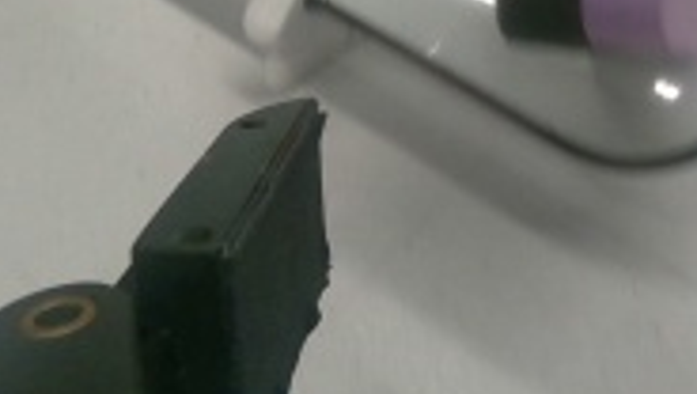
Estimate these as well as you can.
Less than 7 inches from the camera: is that where the surface at (130, 85) is?
=> no
Compare the depth of the surface at (248, 214) and the surface at (566, 263); which is closer to the camera?
=> the surface at (248, 214)
So which is further, the surface at (115, 316) or the surface at (467, 134)?
=> the surface at (467, 134)
For this image, determine the depth of the surface at (70, 361). (in inches)
=> 2.7 inches
Looking at this photo, what's the depth of the surface at (77, 13) (inches)?
=> 9.6 inches
Estimate how far the surface at (115, 316) lies from the surface at (248, 214) in the physical scene. (in inches)
=> 0.6 inches
